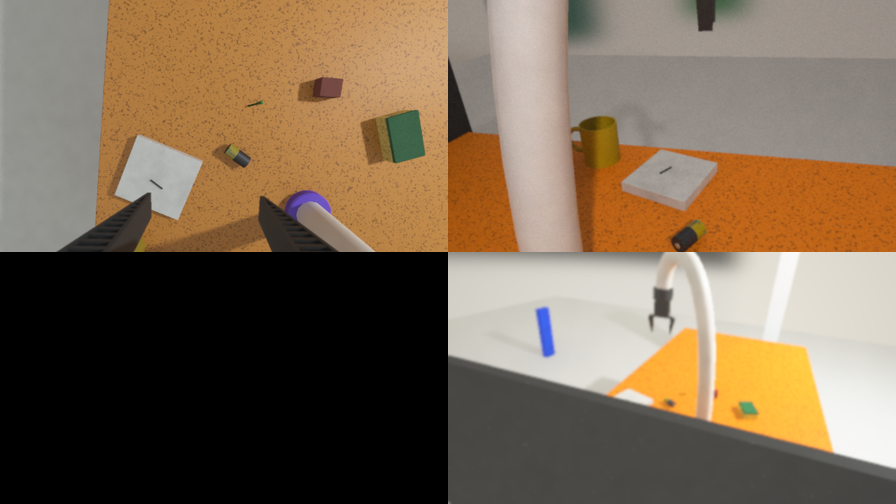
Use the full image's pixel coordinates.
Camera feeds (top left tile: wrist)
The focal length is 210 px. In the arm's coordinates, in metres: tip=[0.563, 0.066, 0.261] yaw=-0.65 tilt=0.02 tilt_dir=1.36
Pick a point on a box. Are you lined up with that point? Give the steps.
Box: at (162, 172)
Spot straight below the gripper: (208, 142)
Error right in the picture ≈ -0.091 m
Error up in the picture ≈ -0.060 m
Picture right, in the arm's axes = (cos(yaw), sin(yaw)) = (cos(-0.65), sin(-0.65)) = (0.796, -0.605)
Picture up, in the arm's axes = (-sin(yaw), cos(yaw)) = (0.605, 0.796)
Move = error right × picture right + error up × picture up = -0.091 × (0.796, -0.605) + (-0.060) × (0.605, 0.796) = (-0.109, 0.007) m
New position = tip + move = (0.563, 0.066) + (-0.109, 0.007) = (0.454, 0.073) m
Length of the move = √((-0.109)² + 0.007²) = 0.109 m
Lined up (within 0.02 m)? 0.109 ≥ 0.02, so no
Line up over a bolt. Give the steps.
Bolt: at (256, 103)
Spot straight below the gripper: (208, 142)
Error right in the picture ≈ 0.094 m
Error up in the picture ≈ 0.083 m
Picture right, in the arm's axes = (cos(yaw), sin(yaw)) = (cos(-0.65), sin(-0.65)) = (0.796, -0.605)
Picture up, in the arm's axes = (-sin(yaw), cos(yaw)) = (0.605, 0.796)
Move = error right × picture right + error up × picture up = 0.094 × (0.796, -0.605) + 0.083 × (0.605, 0.796) = (0.125, 0.009) m
New position = tip + move = (0.563, 0.066) + (0.125, 0.009) = (0.688, 0.075) m
Length of the move = √(0.125² + 0.009²) = 0.125 m
Lined up to begin with (within 0.02 m)? 0.125 ≥ 0.02, so no
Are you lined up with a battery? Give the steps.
Battery: at (237, 155)
Spot straight below the gripper: (208, 142)
Error right in the picture ≈ 0.057 m
Error up in the picture ≈ -0.021 m
Picture right, in the arm's axes = (cos(yaw), sin(yaw)) = (cos(-0.65), sin(-0.65)) = (0.796, -0.605)
Picture up, in the arm's axes = (-sin(yaw), cos(yaw)) = (0.605, 0.796)
Move = error right × picture right + error up × picture up = 0.057 × (0.796, -0.605) + (-0.021) × (0.605, 0.796) = (0.033, -0.051) m
New position = tip + move = (0.563, 0.066) + (0.033, -0.051) = (0.596, 0.015) m
Length of the move = √(0.033² + (-0.051)²) = 0.061 m
Lined up (within 0.02 m)? 0.061 ≥ 0.02, so no
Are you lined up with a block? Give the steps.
Block: at (328, 88)
Spot straight below the gripper: (208, 142)
Error right in the picture ≈ 0.221 m
Error up in the picture ≈ 0.114 m
Picture right, in the arm's axes = (cos(yaw), sin(yaw)) = (cos(-0.65), sin(-0.65)) = (0.796, -0.605)
Picture up, in the arm's axes = (-sin(yaw), cos(yaw)) = (0.605, 0.796)
Move = error right × picture right + error up × picture up = 0.221 × (0.796, -0.605) + 0.114 × (0.605, 0.796) = (0.245, -0.043) m
New position = tip + move = (0.563, 0.066) + (0.245, -0.043) = (0.808, 0.023) m
Length of the move = √(0.245² + (-0.043)²) = 0.249 m
Lined up (within 0.02 m)? 0.249 ≥ 0.02, so no
